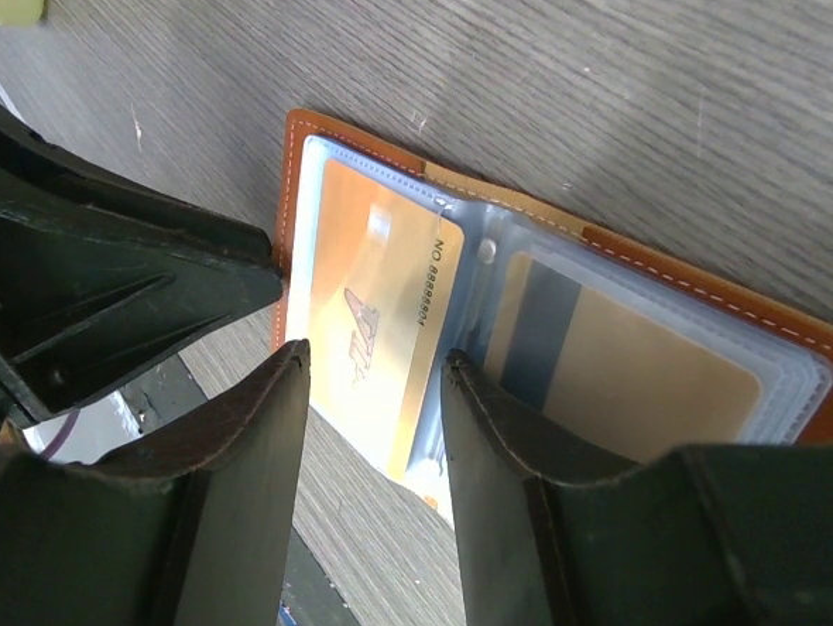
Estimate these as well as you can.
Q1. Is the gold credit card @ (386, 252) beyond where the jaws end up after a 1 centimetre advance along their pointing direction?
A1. Yes

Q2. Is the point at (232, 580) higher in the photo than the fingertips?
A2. No.

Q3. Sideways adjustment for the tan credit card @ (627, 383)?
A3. With respect to the gripper tips, the lateral displacement of the tan credit card @ (627, 383) is 5.3 centimetres right.

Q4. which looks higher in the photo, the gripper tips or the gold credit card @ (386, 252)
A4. The gold credit card @ (386, 252) is higher in the photo.

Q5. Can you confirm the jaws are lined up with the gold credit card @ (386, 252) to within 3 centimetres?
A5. Yes

